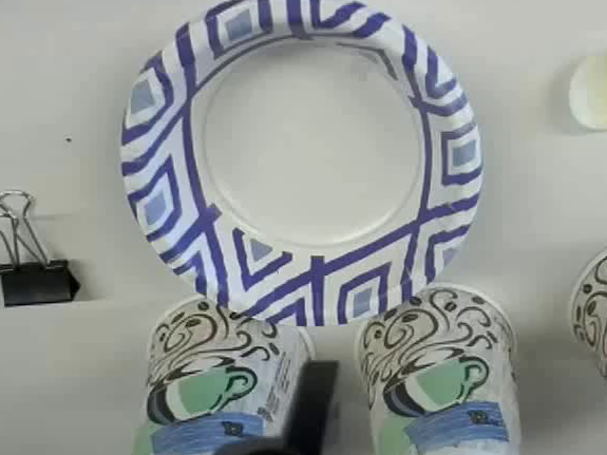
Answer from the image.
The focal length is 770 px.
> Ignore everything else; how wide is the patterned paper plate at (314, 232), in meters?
It's about 0.148 meters across.
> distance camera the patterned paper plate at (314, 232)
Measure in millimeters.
About 376 millimeters from the camera.
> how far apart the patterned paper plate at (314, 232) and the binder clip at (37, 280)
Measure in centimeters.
~13.5 centimeters
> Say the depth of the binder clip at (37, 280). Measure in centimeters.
That's 37.3 centimeters.
